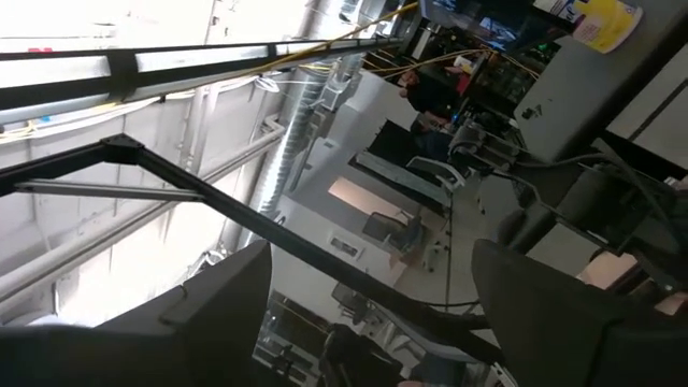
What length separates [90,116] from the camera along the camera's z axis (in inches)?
94.98

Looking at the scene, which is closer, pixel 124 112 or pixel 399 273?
pixel 124 112

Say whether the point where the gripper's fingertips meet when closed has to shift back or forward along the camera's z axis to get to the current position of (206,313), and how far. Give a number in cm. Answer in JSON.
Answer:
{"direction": "back", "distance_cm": 4.6}

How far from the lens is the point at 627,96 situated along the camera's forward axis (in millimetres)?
761

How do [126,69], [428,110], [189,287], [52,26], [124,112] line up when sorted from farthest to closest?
[428,110], [124,112], [52,26], [126,69], [189,287]

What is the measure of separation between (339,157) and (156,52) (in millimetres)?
4205

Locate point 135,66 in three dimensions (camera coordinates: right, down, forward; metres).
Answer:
(-0.824, -0.526, 1.393)

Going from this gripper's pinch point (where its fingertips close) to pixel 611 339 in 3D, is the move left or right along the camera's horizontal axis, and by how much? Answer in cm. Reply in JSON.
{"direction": "right", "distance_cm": 3.5}

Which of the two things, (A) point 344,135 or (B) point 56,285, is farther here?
(A) point 344,135

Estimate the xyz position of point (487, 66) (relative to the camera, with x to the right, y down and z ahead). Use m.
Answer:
(1.575, -1.400, 3.713)

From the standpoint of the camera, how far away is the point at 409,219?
5.487 meters

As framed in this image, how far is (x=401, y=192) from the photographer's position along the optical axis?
553.9 centimetres

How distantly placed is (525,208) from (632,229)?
721 millimetres

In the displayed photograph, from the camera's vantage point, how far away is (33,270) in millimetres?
2505

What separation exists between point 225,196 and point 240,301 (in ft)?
2.376

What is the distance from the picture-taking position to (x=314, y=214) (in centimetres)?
573.8

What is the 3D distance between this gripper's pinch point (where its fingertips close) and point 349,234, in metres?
5.496

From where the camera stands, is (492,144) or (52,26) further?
(52,26)

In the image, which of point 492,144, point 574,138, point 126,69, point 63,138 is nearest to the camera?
point 492,144

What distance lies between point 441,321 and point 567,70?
86.9cm

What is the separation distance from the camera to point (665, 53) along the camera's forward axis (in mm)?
710

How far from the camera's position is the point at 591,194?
0.378m

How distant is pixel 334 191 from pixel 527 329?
18.529ft

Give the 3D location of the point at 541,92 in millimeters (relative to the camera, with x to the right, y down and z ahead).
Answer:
(676, -349, 1165)

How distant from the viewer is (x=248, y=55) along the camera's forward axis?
2.167 meters

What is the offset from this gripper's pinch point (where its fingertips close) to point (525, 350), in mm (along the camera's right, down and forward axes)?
(32, 17, -29)

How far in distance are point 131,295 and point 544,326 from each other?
4586 millimetres
